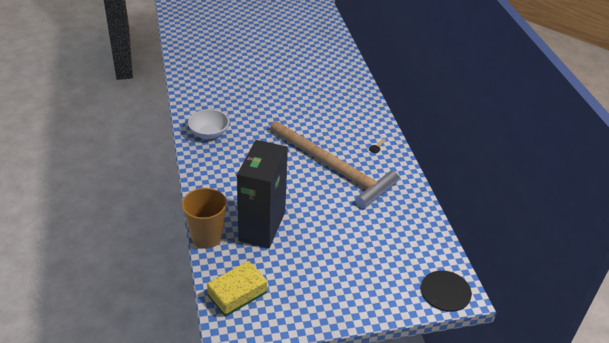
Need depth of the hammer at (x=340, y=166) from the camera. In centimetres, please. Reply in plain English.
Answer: The z-distance from the camera to the hammer at (x=340, y=166) is 143cm.
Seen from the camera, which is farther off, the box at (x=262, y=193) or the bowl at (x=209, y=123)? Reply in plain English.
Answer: Checking the box at (x=262, y=193) against the bowl at (x=209, y=123), the farther from the camera turns out to be the bowl.
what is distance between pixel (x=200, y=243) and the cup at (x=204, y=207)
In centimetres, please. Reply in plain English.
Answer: The straight-line distance between pixel (x=200, y=243) and the cup at (x=204, y=207) is 7cm.
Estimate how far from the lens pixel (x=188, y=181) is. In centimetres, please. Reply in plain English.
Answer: The z-distance from the camera to pixel (x=188, y=181) is 140cm.
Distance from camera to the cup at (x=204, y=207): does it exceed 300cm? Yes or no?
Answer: no
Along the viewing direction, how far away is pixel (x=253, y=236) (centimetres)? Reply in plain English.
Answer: The distance between the lens and pixel (x=253, y=236) is 127cm.
